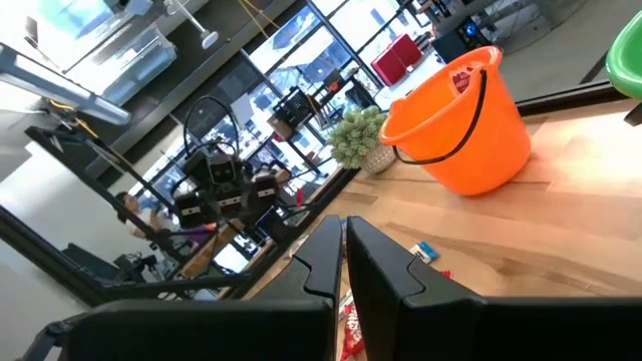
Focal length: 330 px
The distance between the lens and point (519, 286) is 0.28 metres.
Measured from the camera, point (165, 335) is 0.03 metres away.
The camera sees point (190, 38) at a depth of 4.55 metres.
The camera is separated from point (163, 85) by 4.50 metres.
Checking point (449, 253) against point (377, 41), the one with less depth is point (449, 253).
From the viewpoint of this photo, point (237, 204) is 0.60 metres away.
